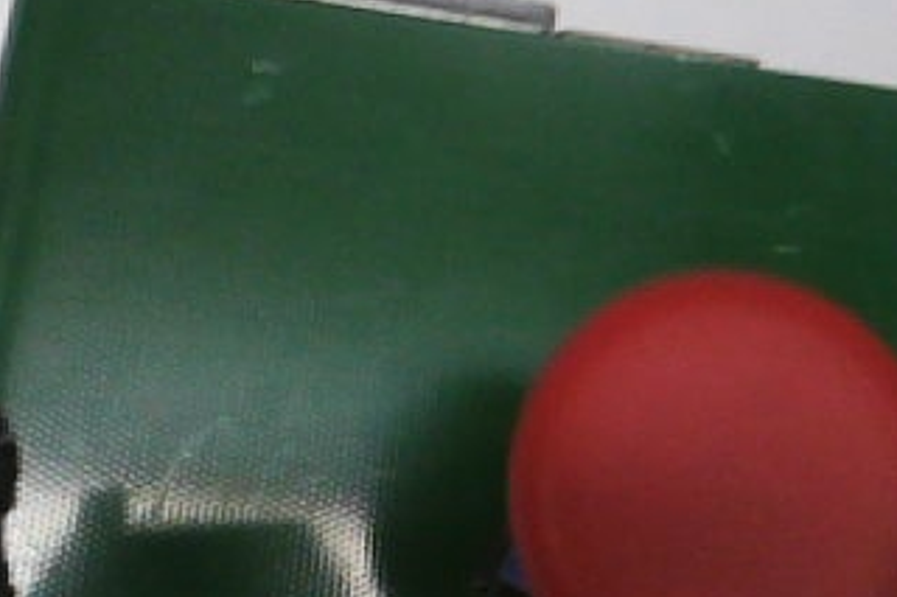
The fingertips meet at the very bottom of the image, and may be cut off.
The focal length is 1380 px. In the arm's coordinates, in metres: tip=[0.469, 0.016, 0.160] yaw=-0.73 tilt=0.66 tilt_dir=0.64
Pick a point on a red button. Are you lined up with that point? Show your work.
Red button: pixel (733, 500)
Where the gripper would land if it went straight down: (381, 593)
Gap right in the picture ≈ 0.019 m
Gap up in the picture ≈ 0.007 m
Picture right, in the arm's axes = (cos(yaw), sin(yaw)) = (cos(-0.73), sin(-0.73)) = (0.745, -0.667)
Picture up, in the arm's axes = (-sin(yaw), cos(yaw)) = (0.667, 0.745)
Move = gap right × picture right + gap up × picture up = 0.019 × (0.745, -0.667) + 0.007 × (0.667, 0.745) = (0.019, -0.007) m
Goal = tip + move = (0.469, 0.016) + (0.019, -0.007) = (0.488, 0.009) m
Distance to move = √(0.019² + (-0.007)²) = 0.02025 m
Lined up (within 0.02 m)? 0.02025 ≥ 0.02, so no
